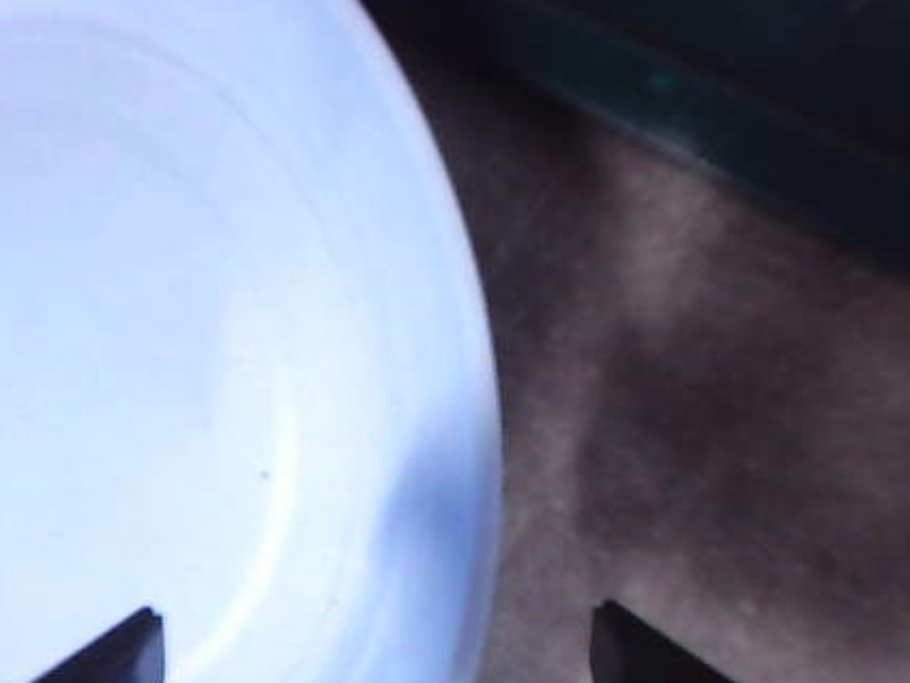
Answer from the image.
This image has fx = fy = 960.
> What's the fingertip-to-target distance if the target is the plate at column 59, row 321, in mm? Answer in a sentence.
The distance from the fingertips to the plate at column 59, row 321 is 86 mm.
